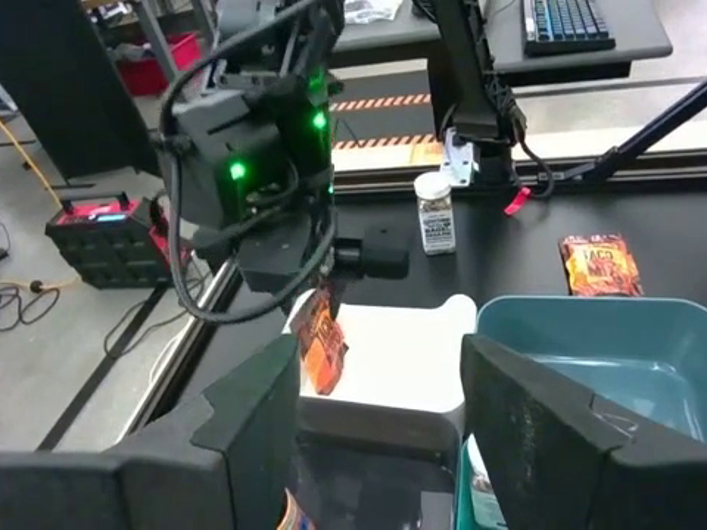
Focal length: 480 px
Input: What depth would a depth sensor at the camera report for the spot at pixel (2, 30)? Roughly is fine. Spell it out.
Output: Two hundred sixty centimetres.
Input: Roughly how far is the spot at pixel (445, 327) from the spot at pixel (84, 92) in the actual scene? Roughly is fine. Spell it out.
Output: Two hundred ninety-one centimetres.
Input: What's the camera depth reading for the spot at pixel (572, 112)? Roughly is fine. Spell it out.
Output: Two hundred forty-two centimetres.
